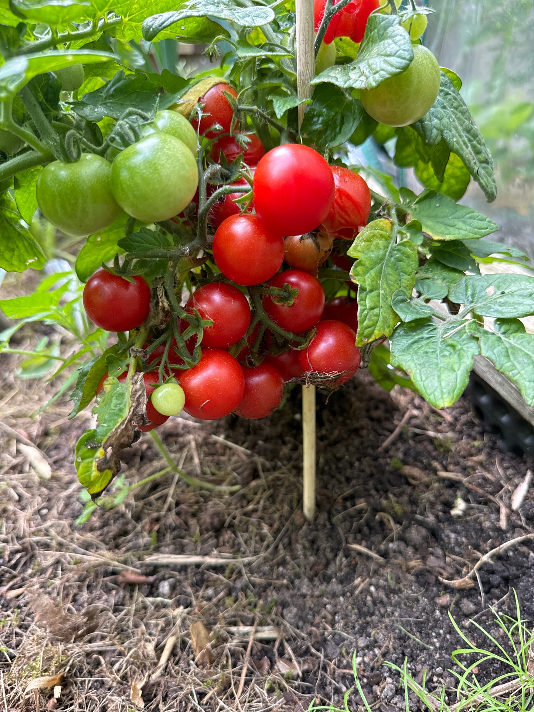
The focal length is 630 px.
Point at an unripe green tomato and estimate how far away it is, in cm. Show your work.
Pixel: (155, 178)
Opposite edges: (122, 208), (187, 147)
Span in pixels = sqrt((187 - 122)^2 + (208 - 147)^2) = 89 px
True span ≈ 3.2 cm
Distance from the camera = focal length * true span / span in pixels = 630 * 3.2 / 89 = 22.7 cm
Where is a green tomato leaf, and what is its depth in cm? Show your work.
Pixel: (458, 135)
Opposite edges: (441, 72), (495, 196)
Span in pixels = sqrt((495 - 441)^2 + (196 - 72)^2) = 135 px
True span ≈ 6.2 cm
Distance from the camera = focal length * true span / span in pixels = 630 * 6.2 / 135 = 28.9 cm
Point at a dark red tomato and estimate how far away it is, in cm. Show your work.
Pixel: (292, 189)
Opposite edges: (292, 234), (293, 143)
Span in pixels = sqrt((293 - 292)^2 + (234 - 143)^2) = 91 px
True span ≈ 3.5 cm
Distance from the camera = focal length * true span / span in pixels = 630 * 3.5 / 91 = 24.2 cm
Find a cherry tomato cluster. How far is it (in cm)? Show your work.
Pixel: (251, 282)
Opposite edges: (197, 416), (302, 146)
Span in pixels = sqrt((302 - 197)^2 + (416 - 146)^2) = 290 px
True span ≈ 12.7 cm
Distance from the camera = focal length * true span / span in pixels = 630 * 12.7 / 290 = 27.6 cm
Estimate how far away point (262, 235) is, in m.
0.251
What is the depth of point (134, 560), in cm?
38.8
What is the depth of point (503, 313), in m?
0.248
